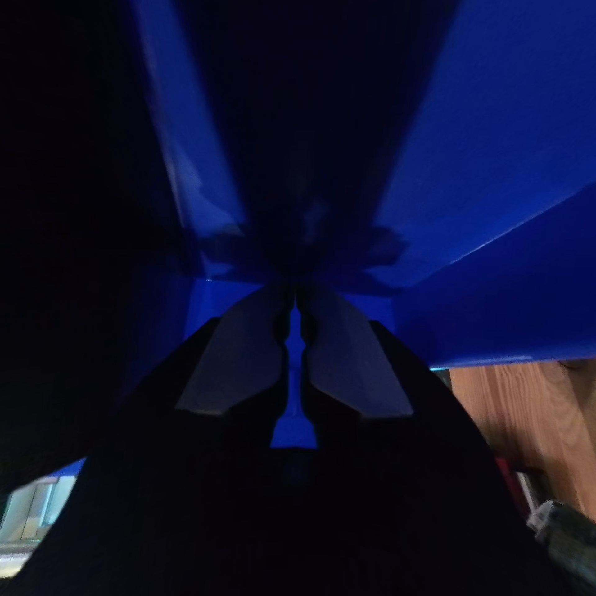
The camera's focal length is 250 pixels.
How far away from the viewer does the spot at pixel <194, 144> sit?

The distance from the camera to the spot at pixel <194, 144> is 7.0 cm.

The spot at pixel <248, 247> from the spot at pixel <273, 241>, distance?

The spot at pixel <273, 241> lies at a distance from the spot at pixel <248, 247> of about 1.3 cm.

In this picture, how far from the camera is the spot at pixel <550, 475>?

Looking through the camera, the spot at pixel <550, 475> is about 28.1 cm away.

Could you estimate how far the spot at pixel <310, 355> is from the camera?

The spot at pixel <310, 355> has a depth from the camera of 8.0 cm.

Can you tell if the spot at pixel <248, 247> is more than 29 cm away from the camera? (Y/N)

N

Need depth of the spot at pixel <273, 241> from the camera.

The spot at pixel <273, 241> appears at a camera distance of 11.4 cm.

Tell which is farther away: the spot at pixel <394, 123> or the spot at pixel <258, 439>.

Given the spot at pixel <394, 123> and the spot at pixel <258, 439>, the farther one from the lens is the spot at pixel <258, 439>.

